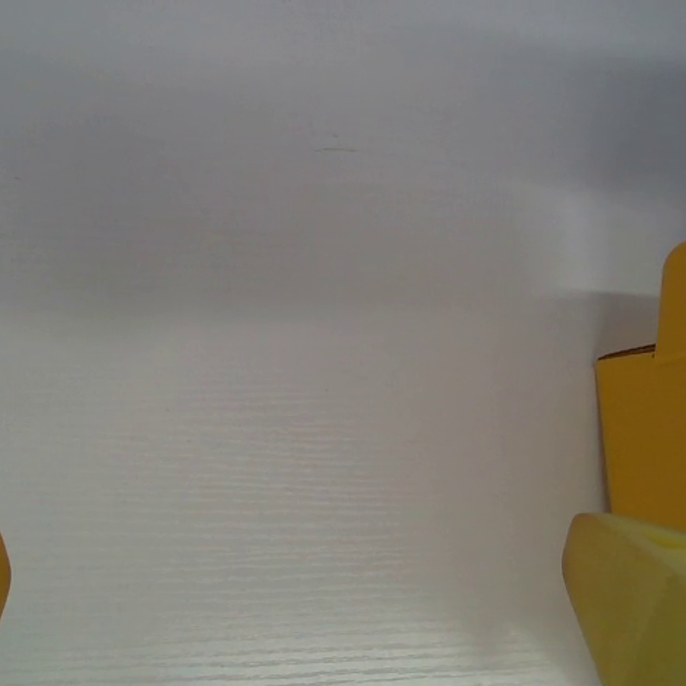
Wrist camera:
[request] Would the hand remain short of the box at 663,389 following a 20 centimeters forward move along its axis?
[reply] no
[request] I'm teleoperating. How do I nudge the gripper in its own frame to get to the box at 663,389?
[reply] 0.14 meters right, 0.03 meters down, 0.11 meters forward
